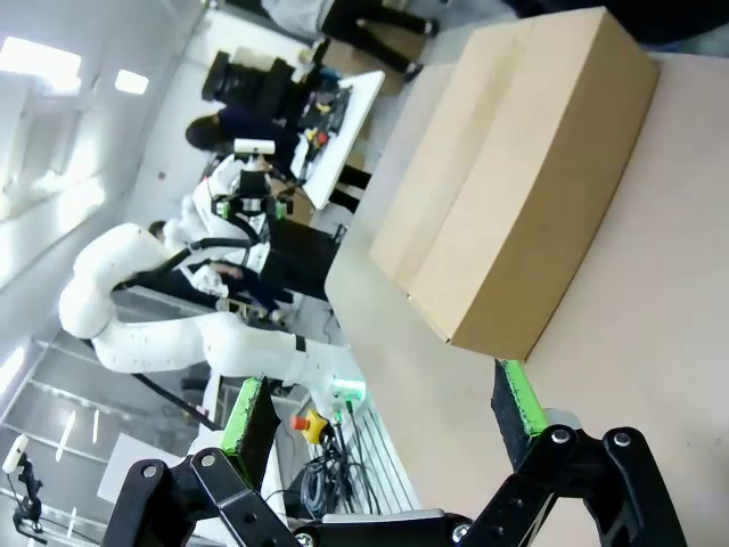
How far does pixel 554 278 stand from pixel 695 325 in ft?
0.481

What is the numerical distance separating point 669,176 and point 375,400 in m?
0.519

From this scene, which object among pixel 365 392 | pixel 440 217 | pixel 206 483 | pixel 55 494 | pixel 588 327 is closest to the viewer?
pixel 206 483

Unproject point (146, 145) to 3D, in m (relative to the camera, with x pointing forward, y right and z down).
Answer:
(5.265, -3.191, -2.001)

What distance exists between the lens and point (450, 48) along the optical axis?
299.5 cm

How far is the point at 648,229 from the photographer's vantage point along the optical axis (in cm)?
30.8

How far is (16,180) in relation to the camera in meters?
2.154

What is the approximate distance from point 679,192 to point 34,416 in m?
4.447

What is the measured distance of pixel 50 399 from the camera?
10.268 feet

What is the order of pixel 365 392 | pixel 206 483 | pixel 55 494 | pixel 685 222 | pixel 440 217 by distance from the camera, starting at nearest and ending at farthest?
pixel 206 483 < pixel 685 222 < pixel 440 217 < pixel 365 392 < pixel 55 494

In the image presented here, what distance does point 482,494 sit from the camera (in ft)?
1.268

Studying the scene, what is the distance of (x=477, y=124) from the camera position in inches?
16.74

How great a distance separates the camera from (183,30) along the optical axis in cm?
471.9

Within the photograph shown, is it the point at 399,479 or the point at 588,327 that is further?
the point at 399,479

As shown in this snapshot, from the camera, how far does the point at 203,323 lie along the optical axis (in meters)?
0.842

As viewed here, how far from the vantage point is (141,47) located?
3.637 meters

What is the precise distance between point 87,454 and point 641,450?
419.5cm

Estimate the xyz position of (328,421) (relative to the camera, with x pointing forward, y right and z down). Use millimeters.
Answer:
(1043, -95, 362)

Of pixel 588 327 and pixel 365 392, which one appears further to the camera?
pixel 365 392

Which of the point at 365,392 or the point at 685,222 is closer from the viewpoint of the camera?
the point at 685,222

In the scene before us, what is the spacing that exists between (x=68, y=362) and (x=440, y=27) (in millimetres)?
5077

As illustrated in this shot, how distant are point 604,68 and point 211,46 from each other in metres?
6.420

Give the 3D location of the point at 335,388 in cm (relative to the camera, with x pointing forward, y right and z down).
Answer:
(92.0, -6.7, 23.9)
